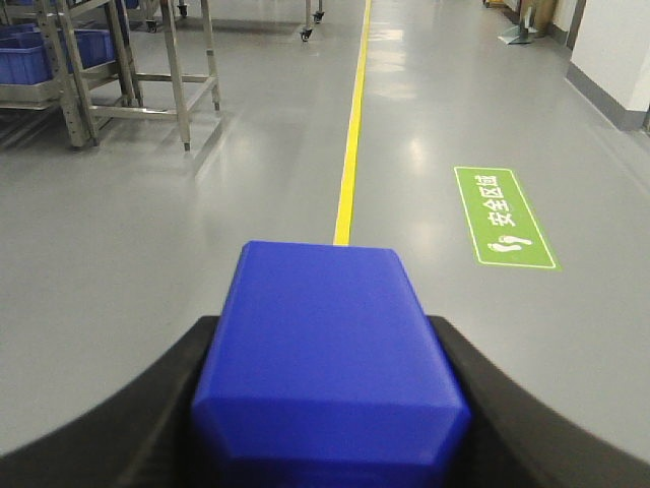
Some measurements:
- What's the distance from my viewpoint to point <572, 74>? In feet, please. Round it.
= 11
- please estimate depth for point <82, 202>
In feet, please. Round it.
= 7
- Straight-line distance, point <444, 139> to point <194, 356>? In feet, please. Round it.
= 9
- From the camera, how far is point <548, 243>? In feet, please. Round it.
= 6
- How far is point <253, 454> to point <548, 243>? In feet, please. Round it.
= 6
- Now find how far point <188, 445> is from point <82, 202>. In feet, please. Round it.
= 7
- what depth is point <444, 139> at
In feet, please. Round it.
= 9
